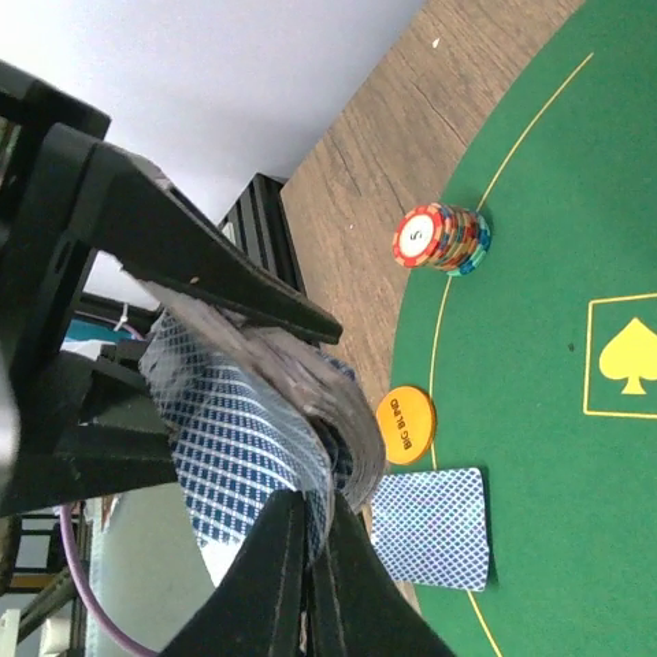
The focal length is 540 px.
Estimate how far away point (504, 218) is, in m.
0.316
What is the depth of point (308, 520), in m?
0.084
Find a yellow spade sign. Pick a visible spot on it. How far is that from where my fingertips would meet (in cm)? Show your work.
Where the fingertips would meet: at (307, 521), depth ≈ 9.5 cm
Yellow spade sign: at (634, 359), depth ≈ 23.8 cm
Ahead = object depth - fingertip depth = 23.8 - 9.5 = 14.3 cm
Right of the fingertips ≈ 15.0 cm
Down from the fingertips ≈ -2.0 cm
Total distance = sqrt(ahead^2 + right^2 + down^2) = sqrt(14.3^2 + 15.0^2 + (-2.0)^2) = 20.8 cm
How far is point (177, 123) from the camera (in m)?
0.566
